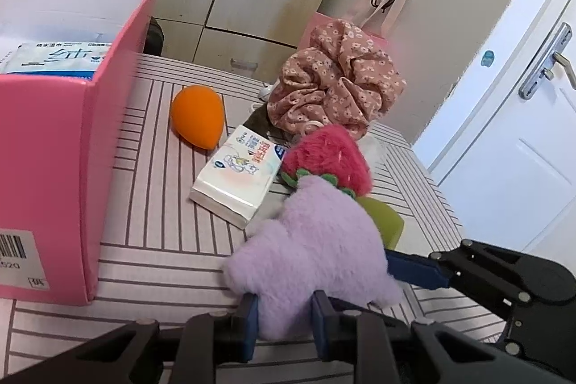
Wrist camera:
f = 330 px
Side to side, the width of the small tissue pack at pixel column 233, row 184 is about 1.6 inches.
The orange sponge at pixel column 195, row 110 lies at roughly 8.6 inches from the camera.
The 3D distance between the purple plush at pixel column 324, row 243 and the small tissue pack at pixel column 233, row 184 comes to 2.6 inches.
